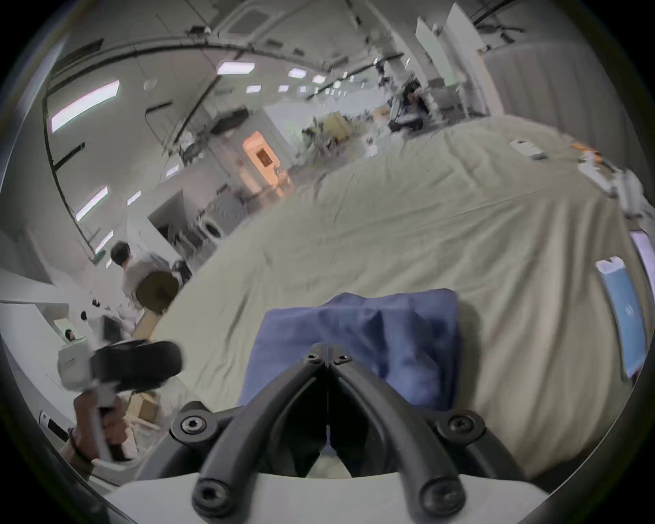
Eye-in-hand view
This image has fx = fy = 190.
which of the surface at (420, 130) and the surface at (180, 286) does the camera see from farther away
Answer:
The surface at (420, 130)
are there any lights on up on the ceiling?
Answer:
yes, several
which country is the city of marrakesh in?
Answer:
marrakesh is in morocco.
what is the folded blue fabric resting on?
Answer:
it's resting on the pale green sheet.
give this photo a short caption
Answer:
gripper over folded fabric on a bed
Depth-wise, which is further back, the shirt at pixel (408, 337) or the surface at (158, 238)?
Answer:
The surface at (158, 238)
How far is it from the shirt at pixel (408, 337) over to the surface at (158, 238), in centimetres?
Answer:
741cm
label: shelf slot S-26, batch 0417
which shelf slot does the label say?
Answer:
S-26
